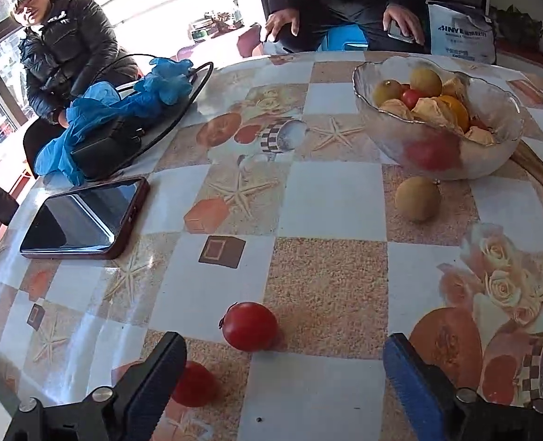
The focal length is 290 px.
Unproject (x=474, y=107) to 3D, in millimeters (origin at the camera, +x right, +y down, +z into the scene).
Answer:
(158, -96, 176)

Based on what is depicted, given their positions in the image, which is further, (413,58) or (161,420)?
(413,58)

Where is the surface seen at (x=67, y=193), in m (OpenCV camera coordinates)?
(-0.212, -0.036, 0.246)

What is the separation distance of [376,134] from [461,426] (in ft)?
0.537

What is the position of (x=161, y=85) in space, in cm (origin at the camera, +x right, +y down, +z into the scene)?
(-11.8, -14.8, 27.3)

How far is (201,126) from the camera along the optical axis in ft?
0.867

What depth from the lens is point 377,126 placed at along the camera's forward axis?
164mm

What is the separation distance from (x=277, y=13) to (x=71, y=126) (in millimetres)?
801

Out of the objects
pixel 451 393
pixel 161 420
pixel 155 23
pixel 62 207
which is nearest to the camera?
pixel 451 393

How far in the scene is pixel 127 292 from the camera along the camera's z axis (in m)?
0.163

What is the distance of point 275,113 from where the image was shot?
0.250 metres

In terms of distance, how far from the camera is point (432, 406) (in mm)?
59

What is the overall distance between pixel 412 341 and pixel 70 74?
1.342 m

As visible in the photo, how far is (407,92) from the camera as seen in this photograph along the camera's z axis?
0.175 metres

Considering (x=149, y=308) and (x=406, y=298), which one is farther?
(x=149, y=308)

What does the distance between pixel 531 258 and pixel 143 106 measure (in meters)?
0.356

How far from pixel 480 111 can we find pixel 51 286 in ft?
1.219

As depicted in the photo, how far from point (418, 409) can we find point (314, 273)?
8.8 cm

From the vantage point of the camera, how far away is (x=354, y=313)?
128mm

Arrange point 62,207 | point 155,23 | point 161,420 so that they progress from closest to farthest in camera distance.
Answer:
1. point 161,420
2. point 62,207
3. point 155,23

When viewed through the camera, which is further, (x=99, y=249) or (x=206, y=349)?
(x=99, y=249)

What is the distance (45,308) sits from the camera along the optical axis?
0.172m

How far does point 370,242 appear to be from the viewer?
15.1 centimetres
